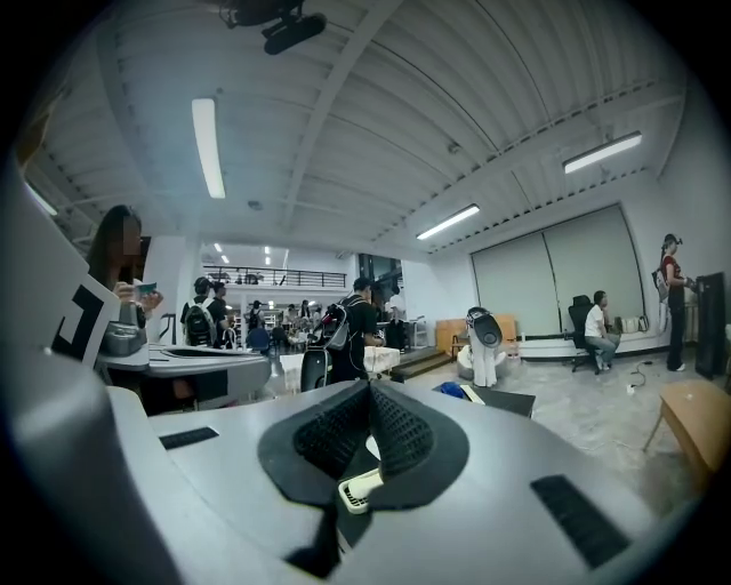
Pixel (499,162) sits 5.3 feet from the camera.
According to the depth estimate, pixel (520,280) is 10.5 feet from the camera.
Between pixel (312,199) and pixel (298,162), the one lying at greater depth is pixel (312,199).
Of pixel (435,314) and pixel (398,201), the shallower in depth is pixel (398,201).
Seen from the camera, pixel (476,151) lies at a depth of 5.2 feet.
